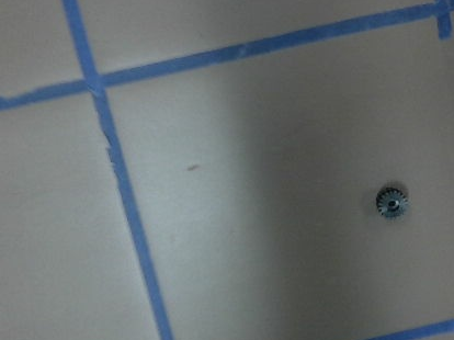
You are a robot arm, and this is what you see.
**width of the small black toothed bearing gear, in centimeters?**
2.5

